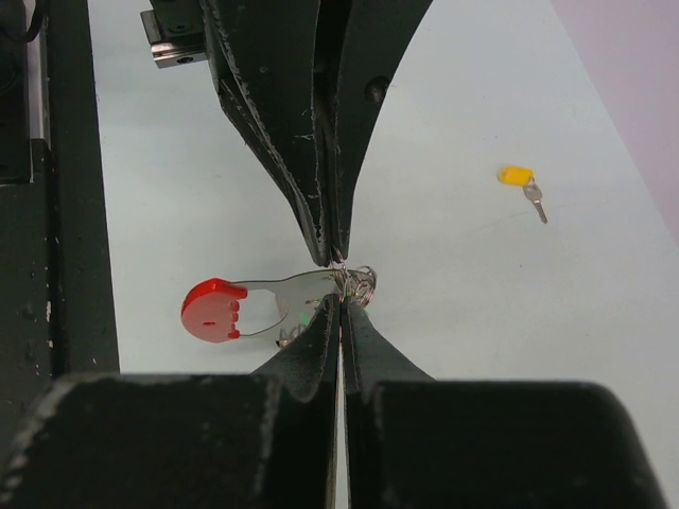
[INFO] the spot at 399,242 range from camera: 431 mm
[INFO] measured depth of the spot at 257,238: 381 mm
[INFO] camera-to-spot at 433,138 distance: 500 mm
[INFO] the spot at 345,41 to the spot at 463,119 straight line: 473 mm
